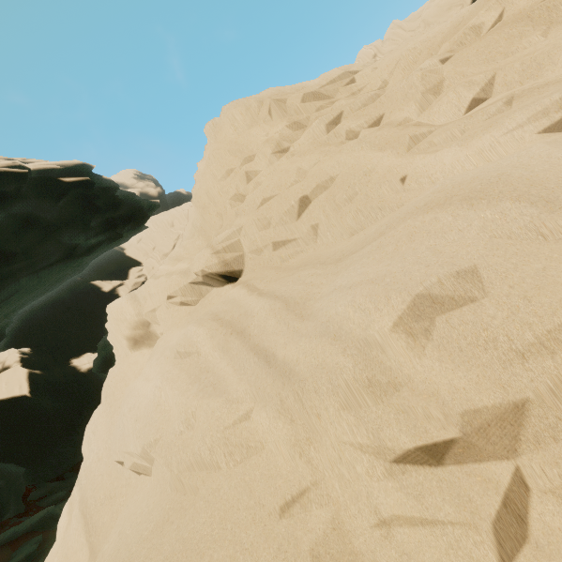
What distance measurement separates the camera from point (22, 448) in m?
27.0

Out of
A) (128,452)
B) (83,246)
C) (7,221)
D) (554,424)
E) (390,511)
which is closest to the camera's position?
(554,424)

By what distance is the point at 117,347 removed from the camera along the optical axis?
244 inches

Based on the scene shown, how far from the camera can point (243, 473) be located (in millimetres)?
2168

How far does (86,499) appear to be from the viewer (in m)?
4.06

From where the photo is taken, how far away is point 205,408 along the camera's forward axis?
8.39ft

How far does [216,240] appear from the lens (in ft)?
14.4

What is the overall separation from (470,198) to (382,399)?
1403mm

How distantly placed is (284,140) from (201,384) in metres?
3.78

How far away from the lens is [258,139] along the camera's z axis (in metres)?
5.21

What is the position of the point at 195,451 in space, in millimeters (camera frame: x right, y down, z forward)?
(-686, 1372, 2425)

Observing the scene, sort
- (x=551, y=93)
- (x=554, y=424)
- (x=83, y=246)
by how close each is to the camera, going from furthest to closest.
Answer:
(x=83, y=246)
(x=551, y=93)
(x=554, y=424)

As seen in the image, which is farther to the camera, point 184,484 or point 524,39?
point 524,39

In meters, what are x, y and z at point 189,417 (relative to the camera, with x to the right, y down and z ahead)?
(-0.81, 1.22, 2.69)

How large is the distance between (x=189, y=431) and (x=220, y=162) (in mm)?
4611

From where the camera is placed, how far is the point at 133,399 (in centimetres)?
361

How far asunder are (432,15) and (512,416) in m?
56.8

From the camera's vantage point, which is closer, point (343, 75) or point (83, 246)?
point (343, 75)

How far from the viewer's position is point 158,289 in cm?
503

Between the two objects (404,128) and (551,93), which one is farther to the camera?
(404,128)

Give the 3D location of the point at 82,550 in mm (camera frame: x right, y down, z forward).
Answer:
(-2501, 3386, 3812)

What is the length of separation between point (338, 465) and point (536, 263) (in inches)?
64.4

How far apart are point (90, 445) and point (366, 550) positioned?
5.01m
